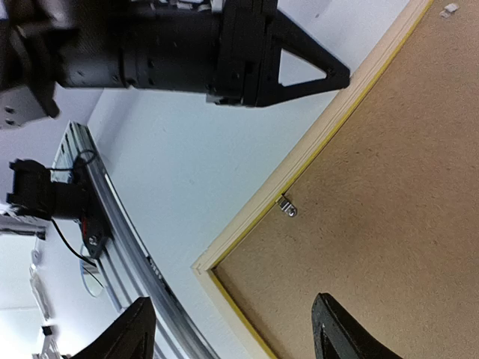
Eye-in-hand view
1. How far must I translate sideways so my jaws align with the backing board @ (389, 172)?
right 4.5 in
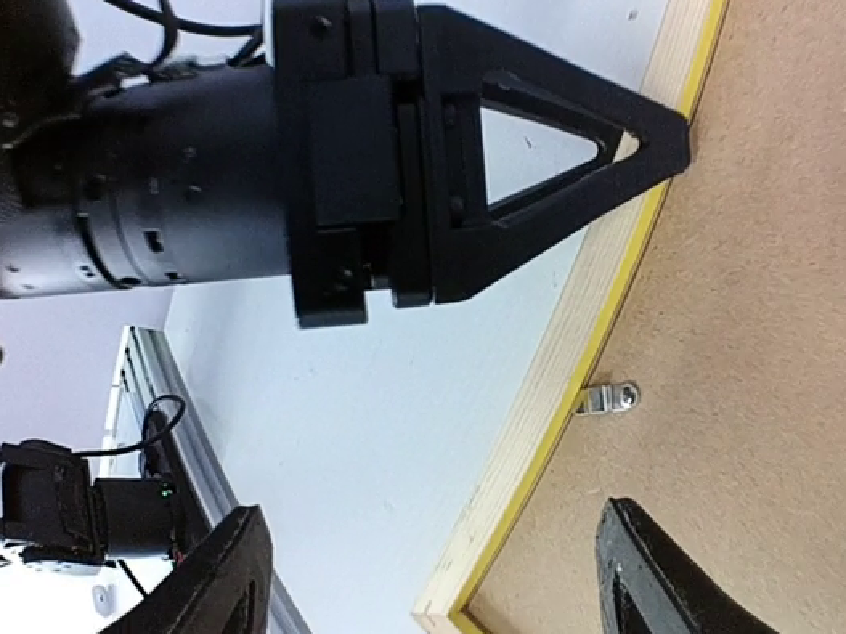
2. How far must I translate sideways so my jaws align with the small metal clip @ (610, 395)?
right 2.2 in
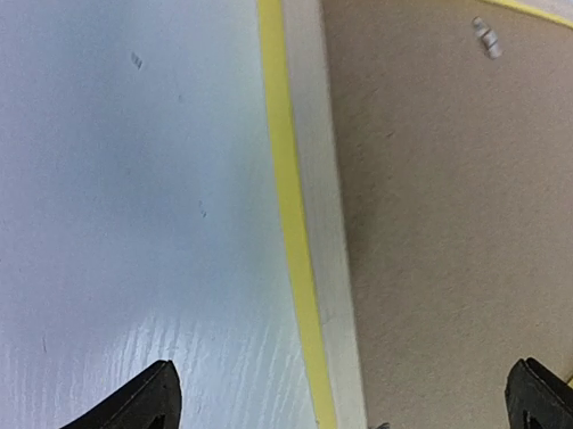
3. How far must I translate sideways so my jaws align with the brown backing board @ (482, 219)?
right 2.9 in
